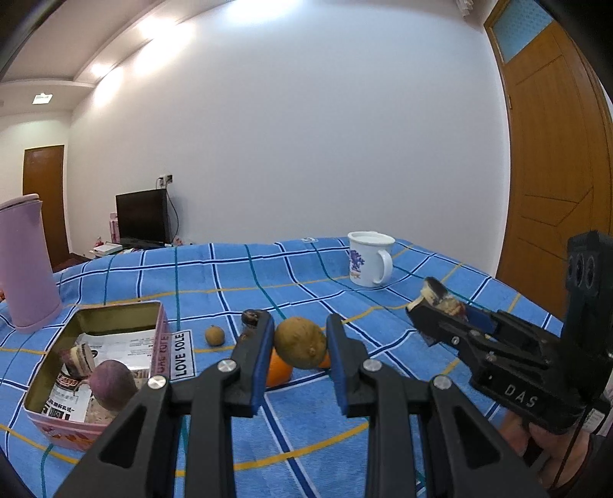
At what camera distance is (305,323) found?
0.369 feet

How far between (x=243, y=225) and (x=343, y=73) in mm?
1220

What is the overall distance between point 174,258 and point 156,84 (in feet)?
7.220

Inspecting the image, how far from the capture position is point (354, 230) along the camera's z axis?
4.455ft

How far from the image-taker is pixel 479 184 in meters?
1.054

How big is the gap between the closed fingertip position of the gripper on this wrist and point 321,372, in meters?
0.135

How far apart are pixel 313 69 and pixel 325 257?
1357 millimetres

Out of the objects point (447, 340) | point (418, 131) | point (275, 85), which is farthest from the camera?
point (275, 85)

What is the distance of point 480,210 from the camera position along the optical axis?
43.20 inches

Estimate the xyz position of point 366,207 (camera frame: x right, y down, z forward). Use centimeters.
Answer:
(38.6, -32.0, 129.8)

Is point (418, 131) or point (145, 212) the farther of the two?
point (145, 212)

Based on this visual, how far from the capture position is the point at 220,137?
1411mm

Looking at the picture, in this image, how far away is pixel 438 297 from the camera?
14.2cm

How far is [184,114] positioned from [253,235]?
3.854 ft

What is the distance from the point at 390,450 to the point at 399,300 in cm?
39.0

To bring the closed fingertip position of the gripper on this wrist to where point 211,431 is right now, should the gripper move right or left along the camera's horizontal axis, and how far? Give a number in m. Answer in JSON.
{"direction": "left", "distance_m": 0.023}

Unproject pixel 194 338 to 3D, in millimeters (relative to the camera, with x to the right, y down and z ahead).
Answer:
(-138, 100, 273)

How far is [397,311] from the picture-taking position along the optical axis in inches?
13.92

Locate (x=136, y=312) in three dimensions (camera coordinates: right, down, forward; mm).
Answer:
(-220, 68, 256)

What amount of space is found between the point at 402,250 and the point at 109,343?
0.625 m

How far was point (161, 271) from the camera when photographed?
0.400 meters

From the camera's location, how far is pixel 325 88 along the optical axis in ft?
3.759

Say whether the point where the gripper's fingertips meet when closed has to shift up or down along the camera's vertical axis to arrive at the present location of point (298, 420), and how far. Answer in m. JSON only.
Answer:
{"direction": "down", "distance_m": 0.102}

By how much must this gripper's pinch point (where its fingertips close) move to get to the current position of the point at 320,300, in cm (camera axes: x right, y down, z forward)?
(3.5, 3.0, 25.7)

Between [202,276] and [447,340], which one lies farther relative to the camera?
[202,276]

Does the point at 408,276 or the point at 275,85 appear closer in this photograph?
the point at 408,276

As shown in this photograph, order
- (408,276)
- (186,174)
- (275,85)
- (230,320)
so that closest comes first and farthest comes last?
(230,320)
(408,276)
(275,85)
(186,174)
